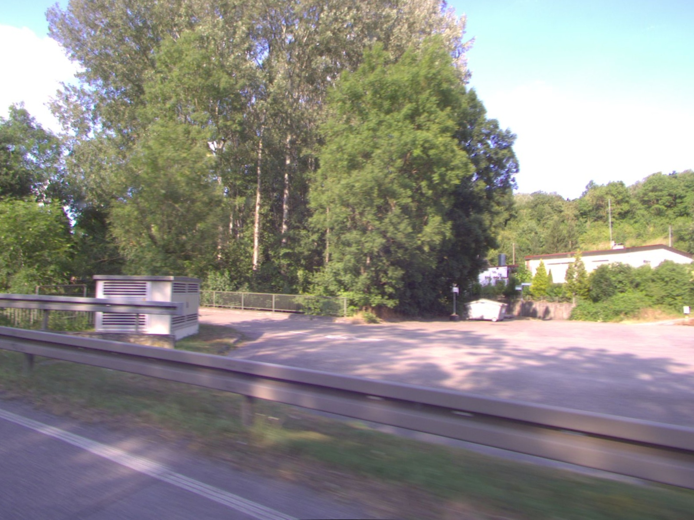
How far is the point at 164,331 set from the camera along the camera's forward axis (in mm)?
11761

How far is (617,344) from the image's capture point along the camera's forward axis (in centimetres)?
1548

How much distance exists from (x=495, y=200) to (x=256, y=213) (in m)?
20.0

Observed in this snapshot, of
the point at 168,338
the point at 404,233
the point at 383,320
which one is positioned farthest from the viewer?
the point at 383,320

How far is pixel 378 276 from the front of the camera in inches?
921

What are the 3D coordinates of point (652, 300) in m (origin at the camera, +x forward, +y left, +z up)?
(38.16, -27.30, -3.44)

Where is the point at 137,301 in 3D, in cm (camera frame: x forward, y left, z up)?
(1017, 503, -96)

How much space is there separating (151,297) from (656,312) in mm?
41224

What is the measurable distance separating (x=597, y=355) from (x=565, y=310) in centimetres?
3405

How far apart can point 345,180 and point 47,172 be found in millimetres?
24996

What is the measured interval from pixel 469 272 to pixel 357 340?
17940mm

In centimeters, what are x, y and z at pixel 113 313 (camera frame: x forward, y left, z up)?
(1171, 646, -141)

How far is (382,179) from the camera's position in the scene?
2009 centimetres

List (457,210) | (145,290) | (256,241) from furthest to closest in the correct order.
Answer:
(256,241)
(457,210)
(145,290)

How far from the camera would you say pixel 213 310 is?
2587cm

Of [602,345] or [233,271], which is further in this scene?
[233,271]

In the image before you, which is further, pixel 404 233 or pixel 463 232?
pixel 463 232

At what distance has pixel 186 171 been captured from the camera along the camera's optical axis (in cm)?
1512

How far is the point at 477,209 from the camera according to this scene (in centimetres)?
2876

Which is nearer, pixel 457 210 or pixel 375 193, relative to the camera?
pixel 375 193

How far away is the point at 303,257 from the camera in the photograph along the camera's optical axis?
33.0 meters

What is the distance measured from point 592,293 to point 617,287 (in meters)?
2.45

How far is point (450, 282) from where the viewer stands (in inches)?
1273
